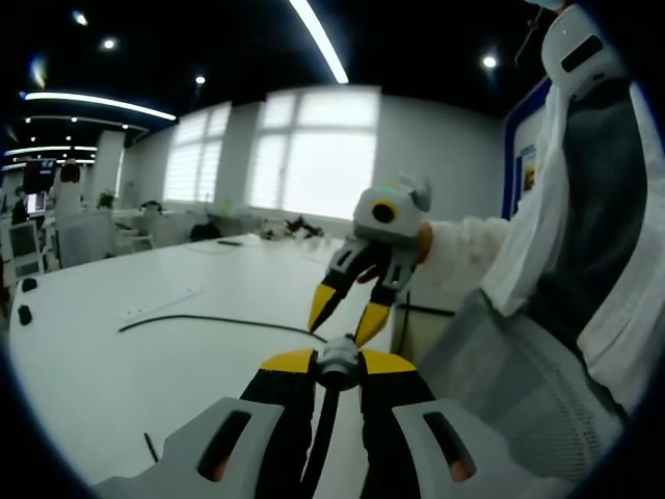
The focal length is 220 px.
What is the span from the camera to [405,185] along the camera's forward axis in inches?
9.27

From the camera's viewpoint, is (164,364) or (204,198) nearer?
(164,364)

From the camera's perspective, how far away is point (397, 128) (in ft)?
6.879

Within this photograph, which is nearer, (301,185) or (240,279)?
(240,279)

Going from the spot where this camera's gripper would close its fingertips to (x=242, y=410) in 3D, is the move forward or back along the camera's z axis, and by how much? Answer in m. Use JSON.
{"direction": "back", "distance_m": 0.063}

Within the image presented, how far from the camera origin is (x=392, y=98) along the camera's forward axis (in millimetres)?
2031

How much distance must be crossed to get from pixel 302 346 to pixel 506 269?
408mm

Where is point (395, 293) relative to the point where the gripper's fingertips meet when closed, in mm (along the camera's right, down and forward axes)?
(57, -16, 99)

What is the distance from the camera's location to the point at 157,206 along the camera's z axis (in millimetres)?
2185

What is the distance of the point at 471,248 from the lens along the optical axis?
11.29 inches

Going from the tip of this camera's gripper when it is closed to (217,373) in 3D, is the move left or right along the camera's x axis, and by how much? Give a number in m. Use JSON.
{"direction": "left", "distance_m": 0.211}

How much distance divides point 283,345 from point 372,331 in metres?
0.311

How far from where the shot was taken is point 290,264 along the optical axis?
105.4 cm

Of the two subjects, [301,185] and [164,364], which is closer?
[164,364]

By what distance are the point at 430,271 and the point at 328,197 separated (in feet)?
7.323

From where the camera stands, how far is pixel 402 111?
2042 mm

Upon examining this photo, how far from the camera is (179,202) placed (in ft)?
9.510

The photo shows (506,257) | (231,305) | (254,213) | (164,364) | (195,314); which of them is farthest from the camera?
(254,213)

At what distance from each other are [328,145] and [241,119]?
4.589 ft

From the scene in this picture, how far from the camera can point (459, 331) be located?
25.5cm

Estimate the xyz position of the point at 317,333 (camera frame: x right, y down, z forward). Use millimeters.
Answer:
(-44, 197, 505)

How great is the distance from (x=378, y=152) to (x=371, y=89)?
2.806 feet

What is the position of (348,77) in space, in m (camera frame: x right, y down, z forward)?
(0.158, -2.114, 2.059)

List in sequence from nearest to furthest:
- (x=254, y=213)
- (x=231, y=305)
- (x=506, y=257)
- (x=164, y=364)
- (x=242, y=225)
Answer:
(x=506, y=257)
(x=164, y=364)
(x=231, y=305)
(x=242, y=225)
(x=254, y=213)

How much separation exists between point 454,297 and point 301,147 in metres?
2.579

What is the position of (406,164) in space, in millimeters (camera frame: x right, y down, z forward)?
(765, -931, 2152)

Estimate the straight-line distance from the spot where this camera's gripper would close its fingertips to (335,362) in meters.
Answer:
0.021
